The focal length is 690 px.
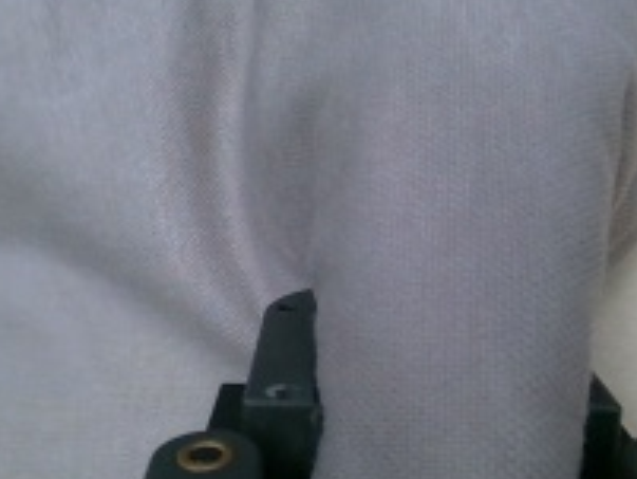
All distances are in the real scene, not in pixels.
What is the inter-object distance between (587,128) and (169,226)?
77mm

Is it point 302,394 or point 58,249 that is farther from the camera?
point 58,249

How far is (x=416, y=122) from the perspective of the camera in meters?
0.081

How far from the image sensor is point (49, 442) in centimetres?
11.6

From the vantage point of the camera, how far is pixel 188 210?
13.0 cm

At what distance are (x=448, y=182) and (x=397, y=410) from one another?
0.026 meters

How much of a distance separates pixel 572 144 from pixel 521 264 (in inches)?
0.62

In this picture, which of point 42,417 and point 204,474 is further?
point 42,417

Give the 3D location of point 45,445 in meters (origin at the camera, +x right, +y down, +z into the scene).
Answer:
(-0.047, 0.035, 0.116)

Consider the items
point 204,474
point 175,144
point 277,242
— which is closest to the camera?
point 204,474

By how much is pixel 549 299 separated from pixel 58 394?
0.089m

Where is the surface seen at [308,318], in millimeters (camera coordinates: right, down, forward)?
(-1, 11, 91)

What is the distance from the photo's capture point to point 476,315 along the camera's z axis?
0.237ft

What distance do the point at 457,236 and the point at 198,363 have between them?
0.062 meters

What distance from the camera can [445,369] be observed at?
71 millimetres

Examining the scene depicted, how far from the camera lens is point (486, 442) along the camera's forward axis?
6.8cm

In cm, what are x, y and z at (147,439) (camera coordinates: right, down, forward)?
(-2.8, 3.3, 11.2)

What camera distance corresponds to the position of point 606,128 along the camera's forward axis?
0.081 m

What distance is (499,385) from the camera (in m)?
0.070

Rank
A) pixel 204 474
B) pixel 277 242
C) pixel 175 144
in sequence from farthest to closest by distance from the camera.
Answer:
pixel 175 144 > pixel 277 242 > pixel 204 474

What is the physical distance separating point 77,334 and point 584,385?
0.093 meters

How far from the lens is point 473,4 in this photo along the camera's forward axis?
85mm

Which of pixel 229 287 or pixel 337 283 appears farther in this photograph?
pixel 229 287
